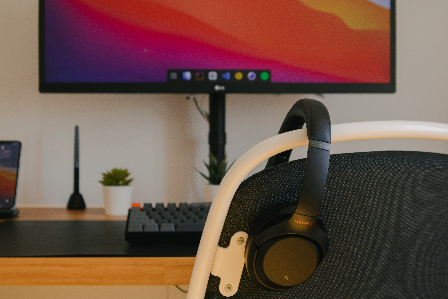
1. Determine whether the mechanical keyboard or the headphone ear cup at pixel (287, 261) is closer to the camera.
the headphone ear cup
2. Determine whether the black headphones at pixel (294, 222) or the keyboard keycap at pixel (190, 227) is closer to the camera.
the black headphones
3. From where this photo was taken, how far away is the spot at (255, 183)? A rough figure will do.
14 inches
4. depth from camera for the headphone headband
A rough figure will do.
13 inches
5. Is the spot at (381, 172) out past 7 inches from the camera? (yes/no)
yes
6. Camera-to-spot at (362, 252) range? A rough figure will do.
15 inches
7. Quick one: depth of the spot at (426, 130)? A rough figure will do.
14 inches
